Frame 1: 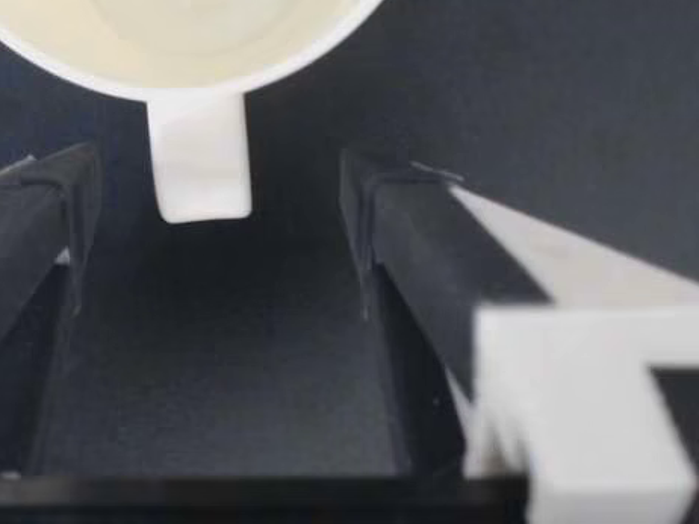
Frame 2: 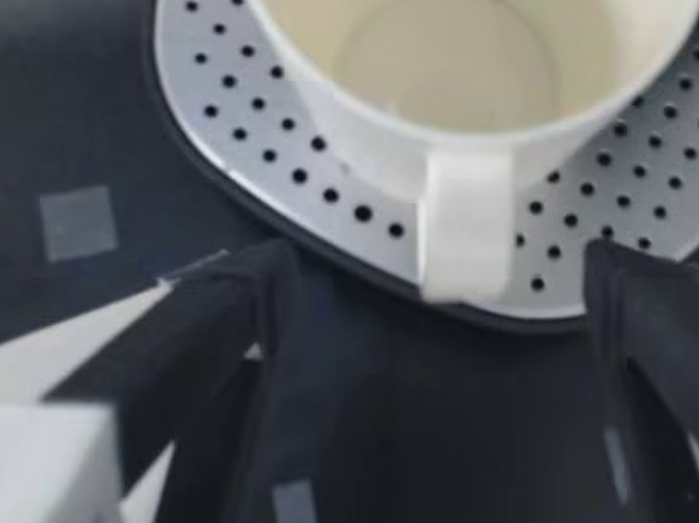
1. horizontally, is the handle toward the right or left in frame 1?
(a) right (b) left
(b)
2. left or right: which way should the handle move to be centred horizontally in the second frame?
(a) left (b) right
(a)
